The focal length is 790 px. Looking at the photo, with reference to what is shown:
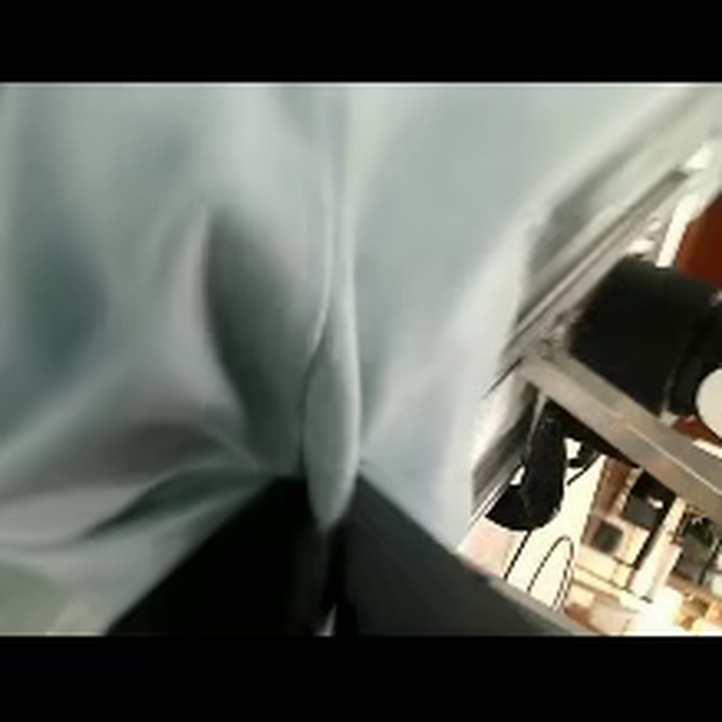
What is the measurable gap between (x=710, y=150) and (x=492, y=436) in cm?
41.4

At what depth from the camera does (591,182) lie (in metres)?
0.501

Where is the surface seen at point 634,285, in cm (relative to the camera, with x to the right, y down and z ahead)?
(18.6, -5.2, 54.7)

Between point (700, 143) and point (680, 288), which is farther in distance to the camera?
point (700, 143)

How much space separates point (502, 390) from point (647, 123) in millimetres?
222

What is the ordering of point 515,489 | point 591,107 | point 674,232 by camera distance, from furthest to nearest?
point 674,232, point 515,489, point 591,107

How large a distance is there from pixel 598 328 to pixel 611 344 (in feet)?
0.047

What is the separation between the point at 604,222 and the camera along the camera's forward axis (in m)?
0.565

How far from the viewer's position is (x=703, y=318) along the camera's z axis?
516 millimetres

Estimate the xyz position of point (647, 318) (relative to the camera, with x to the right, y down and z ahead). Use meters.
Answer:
(0.189, -0.028, 0.529)

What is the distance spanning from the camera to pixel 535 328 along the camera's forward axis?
0.497m

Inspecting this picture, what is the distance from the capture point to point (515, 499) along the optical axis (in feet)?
1.944

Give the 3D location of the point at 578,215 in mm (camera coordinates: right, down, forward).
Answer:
(138, -92, 508)

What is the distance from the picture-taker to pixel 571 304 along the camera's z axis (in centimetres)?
52.8

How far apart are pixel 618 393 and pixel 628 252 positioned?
6.11 inches

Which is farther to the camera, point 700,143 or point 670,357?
point 700,143

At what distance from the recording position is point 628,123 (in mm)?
515

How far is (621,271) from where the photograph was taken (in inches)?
22.04

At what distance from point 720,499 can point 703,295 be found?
0.170 m

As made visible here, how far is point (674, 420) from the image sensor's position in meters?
0.531

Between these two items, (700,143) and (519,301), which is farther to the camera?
(700,143)

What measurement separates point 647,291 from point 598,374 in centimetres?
6.5

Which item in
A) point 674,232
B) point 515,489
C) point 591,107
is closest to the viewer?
point 591,107
